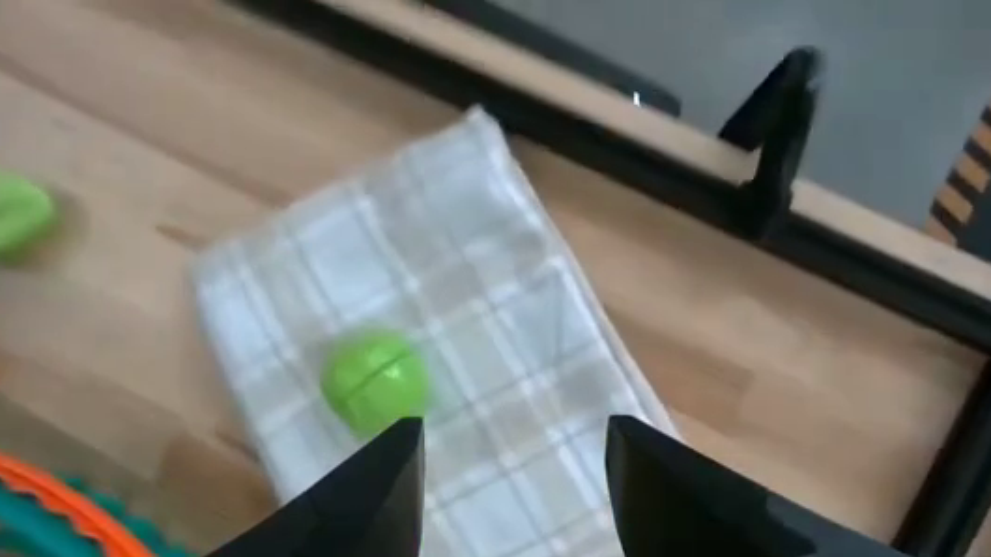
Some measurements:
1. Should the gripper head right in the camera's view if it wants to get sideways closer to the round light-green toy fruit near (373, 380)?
no
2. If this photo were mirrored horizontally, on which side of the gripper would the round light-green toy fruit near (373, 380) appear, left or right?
right
